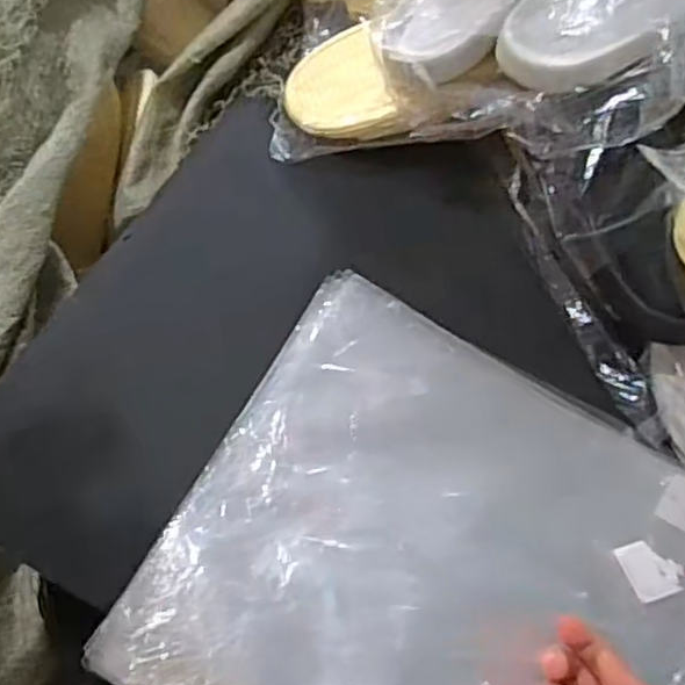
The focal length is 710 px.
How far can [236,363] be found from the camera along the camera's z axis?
2.008 ft

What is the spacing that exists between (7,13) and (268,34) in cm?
22.3

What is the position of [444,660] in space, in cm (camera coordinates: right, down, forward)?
(5.6, 18.5, 41.4)

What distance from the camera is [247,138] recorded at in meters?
0.60

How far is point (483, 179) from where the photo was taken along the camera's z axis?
0.61 meters

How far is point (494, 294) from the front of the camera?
629mm

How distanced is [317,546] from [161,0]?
0.59 metres

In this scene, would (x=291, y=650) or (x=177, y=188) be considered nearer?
(x=291, y=650)

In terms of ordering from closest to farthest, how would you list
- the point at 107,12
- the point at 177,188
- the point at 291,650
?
the point at 291,650, the point at 177,188, the point at 107,12

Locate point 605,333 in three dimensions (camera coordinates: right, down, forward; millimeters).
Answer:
(180, -4, 532)

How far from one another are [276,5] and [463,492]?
45.9cm

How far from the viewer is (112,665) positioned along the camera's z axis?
37.8 cm

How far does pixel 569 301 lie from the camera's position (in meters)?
0.55

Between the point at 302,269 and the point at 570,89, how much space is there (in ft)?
0.80

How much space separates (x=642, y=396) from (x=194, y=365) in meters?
0.34

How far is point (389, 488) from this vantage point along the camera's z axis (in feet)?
1.50

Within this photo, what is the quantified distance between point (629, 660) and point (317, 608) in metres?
0.19

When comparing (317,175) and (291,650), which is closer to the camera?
(291,650)

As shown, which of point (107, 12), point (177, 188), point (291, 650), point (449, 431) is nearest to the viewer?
point (291, 650)

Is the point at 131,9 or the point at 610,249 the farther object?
the point at 131,9

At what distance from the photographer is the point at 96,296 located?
53.6 cm

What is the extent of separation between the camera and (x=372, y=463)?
462mm

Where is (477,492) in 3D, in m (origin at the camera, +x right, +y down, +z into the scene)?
(0.082, 0.097, 0.466)
